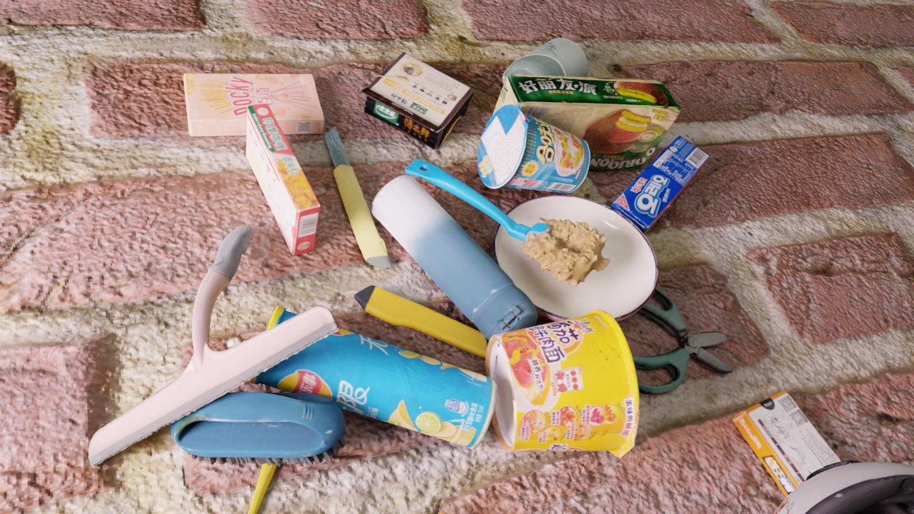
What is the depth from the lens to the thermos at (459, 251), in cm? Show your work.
Edge pixels: (386, 184), (518, 329)
True size across the view ≈ 21.2 cm
Size in pixels = √((518 − 386)² + (329 − 184)²) = 196 px
Focal length ≈ 660 px
Distance = focal length × true size ÷ size in pixels = 660 × 21.2 ÷ 196 = 71.4 cm
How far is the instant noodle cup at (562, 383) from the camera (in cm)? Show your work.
Edge pixels: (488, 374), (636, 374)
True size across the view ≈ 14.0 cm
Size in pixels = 636 − 488 = 148 px
Distance = focal length × true size ÷ size in pixels = 660 × 14.0 ÷ 148 = 62.4 cm
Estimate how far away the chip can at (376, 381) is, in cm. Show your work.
Edge pixels: (261, 373), (482, 440)
True size across the view ≈ 20.9 cm
Size in pixels = √((482 − 261)² + (440 − 373)²) = 231 px
Distance = focal length × true size ÷ size in pixels = 660 × 20.9 ÷ 231 = 59.7 cm
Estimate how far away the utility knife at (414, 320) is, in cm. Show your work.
Edge pixels: (355, 294), (486, 348)
True size across the view ≈ 14.9 cm
Size in pixels = √((486 − 355)² + (348 − 294)²) = 142 px
Distance = focal length × true size ÷ size in pixels = 660 × 14.9 ÷ 142 = 69.3 cm
